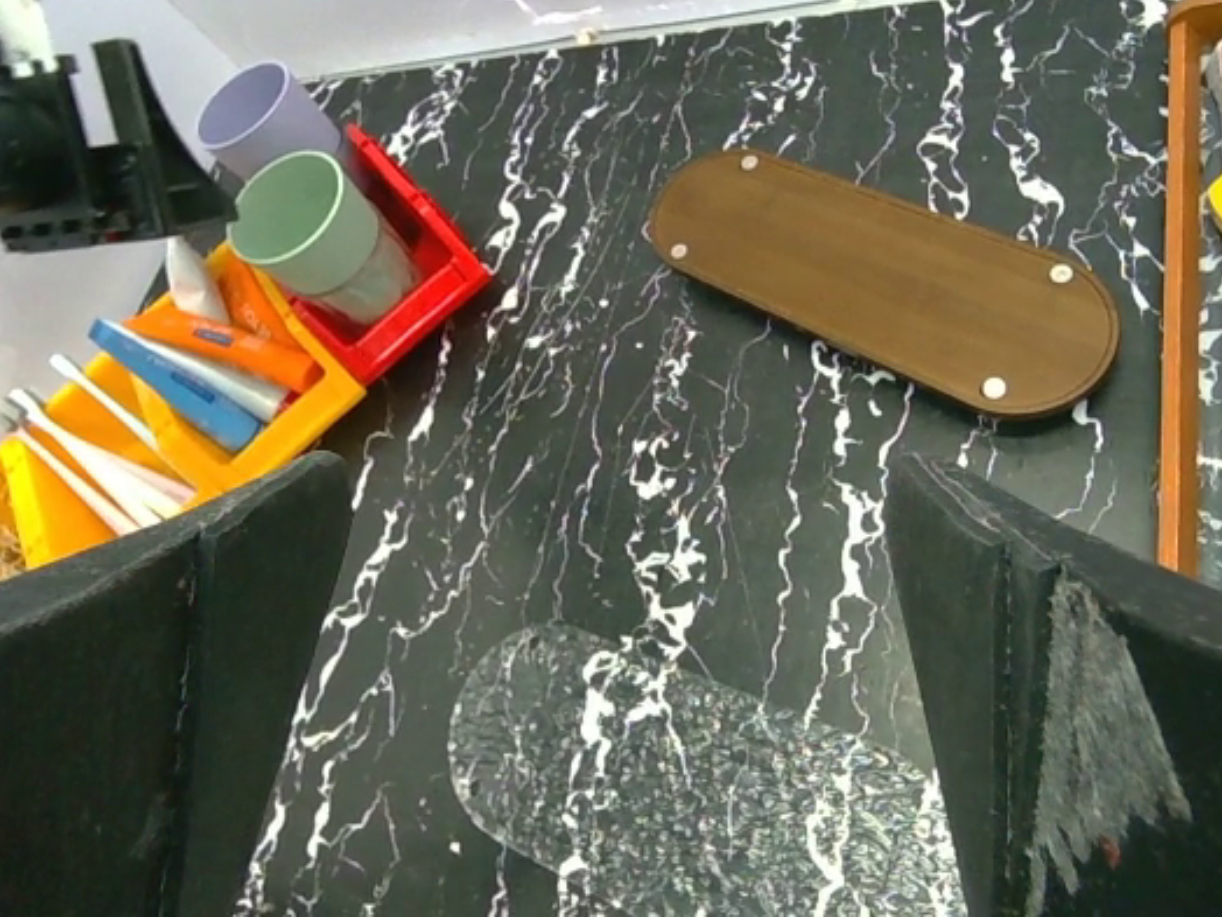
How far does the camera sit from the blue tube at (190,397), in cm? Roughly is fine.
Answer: 64 centimetres.
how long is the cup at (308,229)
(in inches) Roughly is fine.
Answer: Around 5 inches long.
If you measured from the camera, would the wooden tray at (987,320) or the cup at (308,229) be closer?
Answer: The wooden tray is nearer.
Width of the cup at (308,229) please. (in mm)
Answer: Approximately 78 millimetres.
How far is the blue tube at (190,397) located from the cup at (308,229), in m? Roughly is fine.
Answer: Roughly 0.14 metres in a straight line.
